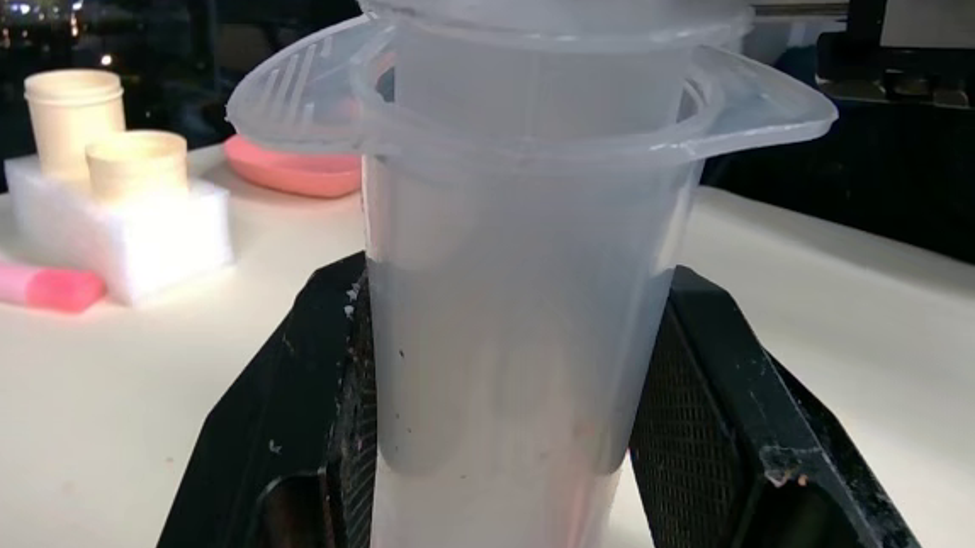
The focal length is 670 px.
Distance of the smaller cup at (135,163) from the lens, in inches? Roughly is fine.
16 in
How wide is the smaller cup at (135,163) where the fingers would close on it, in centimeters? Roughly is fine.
6 cm
